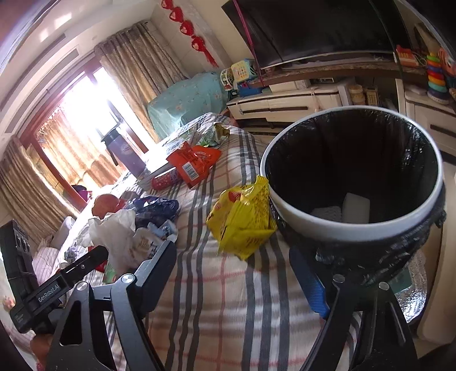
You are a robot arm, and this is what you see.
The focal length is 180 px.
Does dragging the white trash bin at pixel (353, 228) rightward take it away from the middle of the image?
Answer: yes
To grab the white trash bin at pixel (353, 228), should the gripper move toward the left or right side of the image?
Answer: right
